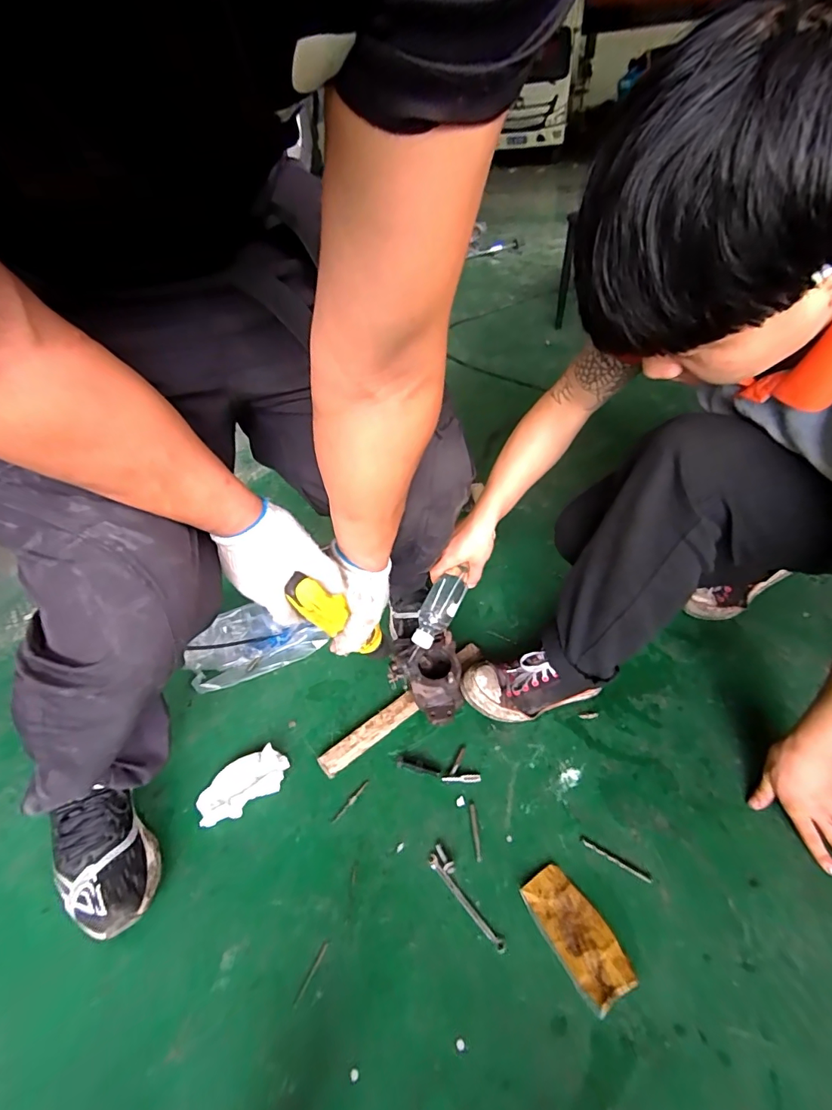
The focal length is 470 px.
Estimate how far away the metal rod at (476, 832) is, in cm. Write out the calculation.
Edge pixels: (471, 801), (479, 862)
Actual size parallel to the image plane ≈ 8.5 cm
Size in pixels = √((479 - 471)² + (862 - 801)²) = 62 px
Depth = focal length × actual size / size in pixels = 470 × 8.5 / 62 = 64.4 cm
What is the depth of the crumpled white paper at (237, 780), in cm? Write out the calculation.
Edge pixels: (199, 822), (289, 762)
Actual size parallel to the image plane ≈ 16.4 cm
Size in pixels = √((289 - 199)² + (822 - 762)²) = 108 px
Depth = focal length × actual size / size in pixels = 470 × 16.4 / 108 = 71.4 cm
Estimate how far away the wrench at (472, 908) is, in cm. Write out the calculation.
Edge pixels: (429, 856), (504, 951)
Actual size parallel to the image plane ≈ 15.5 cm
Size in pixels = √((504 - 429)² + (951 - 856)²) = 121 px
Depth = focal length × actual size / size in pixels = 470 × 15.5 / 121 = 60.2 cm
